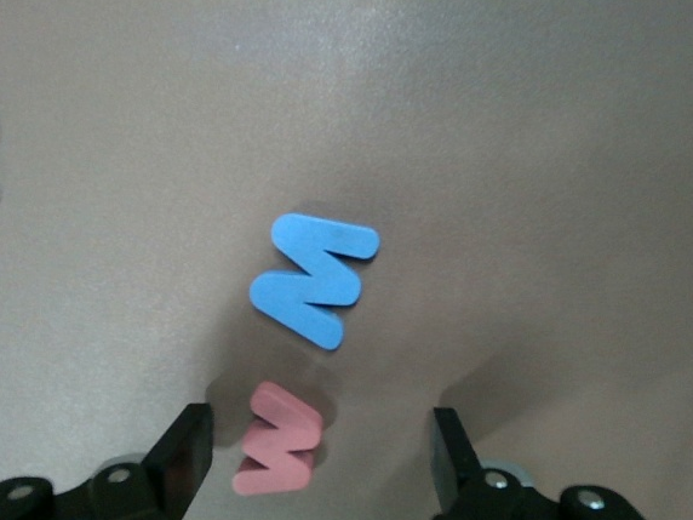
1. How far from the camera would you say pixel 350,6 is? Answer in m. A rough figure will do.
0.14 metres
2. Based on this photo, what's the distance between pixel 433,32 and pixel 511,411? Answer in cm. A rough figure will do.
12 centimetres
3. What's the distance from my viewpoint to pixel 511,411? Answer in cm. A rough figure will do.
15 centimetres
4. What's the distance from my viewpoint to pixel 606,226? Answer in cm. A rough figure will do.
14 centimetres
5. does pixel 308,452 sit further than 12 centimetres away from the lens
Yes
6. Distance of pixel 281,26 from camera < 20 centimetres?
Yes
